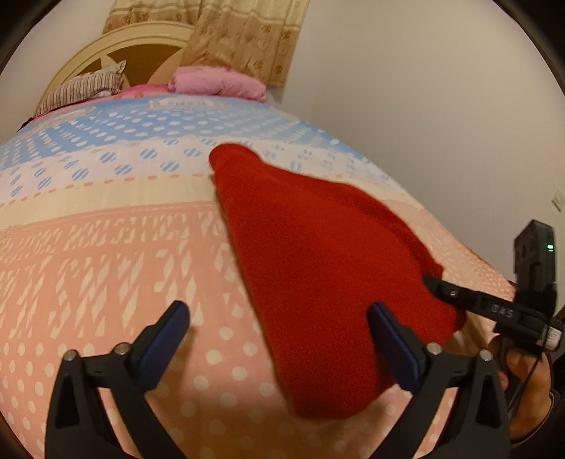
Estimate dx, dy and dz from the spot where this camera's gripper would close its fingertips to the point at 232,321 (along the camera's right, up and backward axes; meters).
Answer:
(-0.029, -0.020, -0.008)

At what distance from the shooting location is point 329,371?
0.291ft

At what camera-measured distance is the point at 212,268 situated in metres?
0.17

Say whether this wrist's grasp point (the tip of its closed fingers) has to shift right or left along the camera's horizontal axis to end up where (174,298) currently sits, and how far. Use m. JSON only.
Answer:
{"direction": "left", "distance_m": 0.072}

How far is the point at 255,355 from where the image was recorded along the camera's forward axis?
4.86 inches

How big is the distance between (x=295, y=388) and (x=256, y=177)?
0.566ft

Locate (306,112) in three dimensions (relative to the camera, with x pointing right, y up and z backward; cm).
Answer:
(27.7, 118.9, -172.0)

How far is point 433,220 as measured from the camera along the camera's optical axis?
17.32 inches

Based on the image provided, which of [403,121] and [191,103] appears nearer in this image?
[191,103]

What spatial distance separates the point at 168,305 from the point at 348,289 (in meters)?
0.12

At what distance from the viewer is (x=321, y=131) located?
76.0 centimetres

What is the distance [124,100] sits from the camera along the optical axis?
0.64 metres

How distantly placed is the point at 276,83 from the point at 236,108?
1037mm

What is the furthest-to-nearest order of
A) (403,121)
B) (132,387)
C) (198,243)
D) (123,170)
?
(403,121), (123,170), (198,243), (132,387)

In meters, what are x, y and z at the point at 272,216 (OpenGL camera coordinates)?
(-0.003, 0.018, -0.158)

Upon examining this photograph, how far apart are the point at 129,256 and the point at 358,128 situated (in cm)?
160.8

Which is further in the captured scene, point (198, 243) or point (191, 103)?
point (191, 103)

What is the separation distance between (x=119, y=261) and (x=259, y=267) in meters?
0.12

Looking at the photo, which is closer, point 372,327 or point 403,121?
point 372,327

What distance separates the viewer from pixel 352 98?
1.28m

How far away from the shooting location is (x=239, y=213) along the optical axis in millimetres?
173

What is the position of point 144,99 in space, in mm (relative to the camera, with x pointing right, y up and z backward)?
(-586, 634, -675)

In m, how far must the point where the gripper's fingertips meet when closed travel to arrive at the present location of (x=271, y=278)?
0.01

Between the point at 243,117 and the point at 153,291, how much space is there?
2.114 ft

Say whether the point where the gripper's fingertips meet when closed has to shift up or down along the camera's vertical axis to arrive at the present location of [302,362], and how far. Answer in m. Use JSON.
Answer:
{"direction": "down", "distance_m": 0.027}

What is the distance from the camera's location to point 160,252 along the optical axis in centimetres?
16.3

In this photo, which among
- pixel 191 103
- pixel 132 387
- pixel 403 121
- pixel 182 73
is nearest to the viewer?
pixel 132 387
